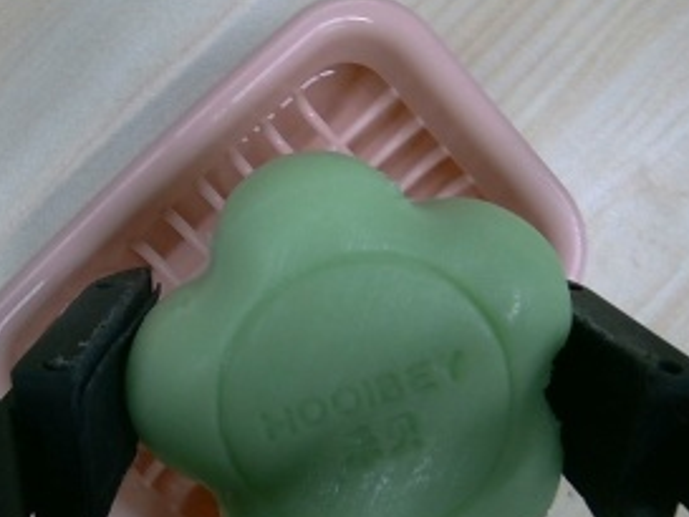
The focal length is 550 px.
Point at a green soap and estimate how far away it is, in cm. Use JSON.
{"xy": [339, 364], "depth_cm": 7.1}
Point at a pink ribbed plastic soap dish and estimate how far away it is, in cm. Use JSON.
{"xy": [354, 87], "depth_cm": 13.4}
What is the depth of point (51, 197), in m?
0.14
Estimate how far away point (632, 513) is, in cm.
7.1
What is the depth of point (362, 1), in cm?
11.3
